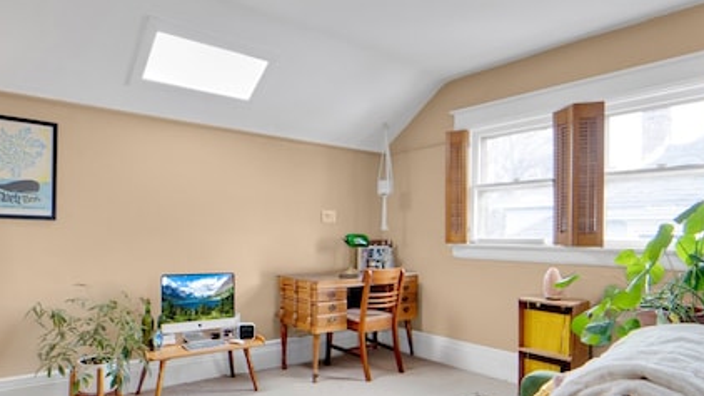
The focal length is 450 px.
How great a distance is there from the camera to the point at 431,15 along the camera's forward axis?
317 centimetres

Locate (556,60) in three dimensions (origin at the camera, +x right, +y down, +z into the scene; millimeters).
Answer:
(1523, -1023, 3779)

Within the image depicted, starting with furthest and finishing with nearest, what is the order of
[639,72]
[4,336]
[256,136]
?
[256,136], [639,72], [4,336]

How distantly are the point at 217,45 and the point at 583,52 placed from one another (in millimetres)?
2652

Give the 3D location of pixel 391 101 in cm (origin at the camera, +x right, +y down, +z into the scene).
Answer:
(33, -89, 437)

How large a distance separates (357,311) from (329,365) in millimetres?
605

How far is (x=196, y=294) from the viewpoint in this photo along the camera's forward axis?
10.7 feet

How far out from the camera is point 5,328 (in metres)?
2.59

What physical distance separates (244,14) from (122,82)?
0.97 metres

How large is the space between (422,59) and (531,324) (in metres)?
2.23

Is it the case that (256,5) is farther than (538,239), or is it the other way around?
(538,239)

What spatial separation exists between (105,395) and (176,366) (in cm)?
79

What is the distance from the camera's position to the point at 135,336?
2816mm

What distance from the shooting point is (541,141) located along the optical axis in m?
3.93

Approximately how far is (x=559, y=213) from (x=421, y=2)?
183cm

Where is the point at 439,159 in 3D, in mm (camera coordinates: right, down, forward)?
(792, -343, 4429)

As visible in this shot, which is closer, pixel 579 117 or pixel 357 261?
pixel 579 117

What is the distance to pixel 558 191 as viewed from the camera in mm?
3589

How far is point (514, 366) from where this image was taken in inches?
146

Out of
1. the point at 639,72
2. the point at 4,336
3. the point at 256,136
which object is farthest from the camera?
the point at 256,136

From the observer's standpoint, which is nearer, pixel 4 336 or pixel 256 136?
pixel 4 336

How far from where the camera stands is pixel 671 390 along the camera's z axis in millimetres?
964

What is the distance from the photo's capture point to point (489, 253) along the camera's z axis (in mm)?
4007
